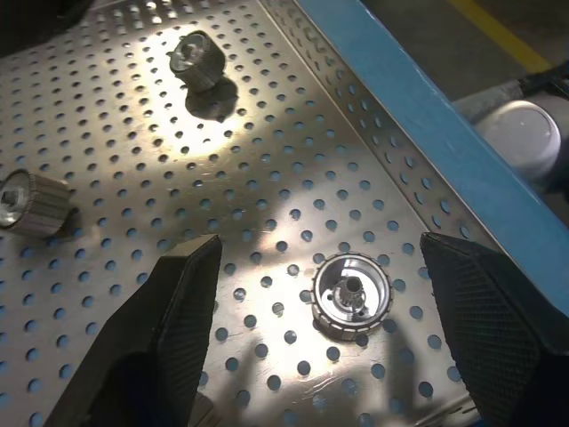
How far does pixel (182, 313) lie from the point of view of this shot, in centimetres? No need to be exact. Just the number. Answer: 7
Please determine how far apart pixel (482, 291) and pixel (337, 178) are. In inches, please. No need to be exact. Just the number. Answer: 5
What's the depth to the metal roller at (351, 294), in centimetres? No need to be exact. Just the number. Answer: 16
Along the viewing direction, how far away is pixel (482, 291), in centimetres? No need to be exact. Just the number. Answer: 7
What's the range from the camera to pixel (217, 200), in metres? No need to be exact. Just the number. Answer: 0.20
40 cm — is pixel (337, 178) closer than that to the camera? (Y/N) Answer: Y.
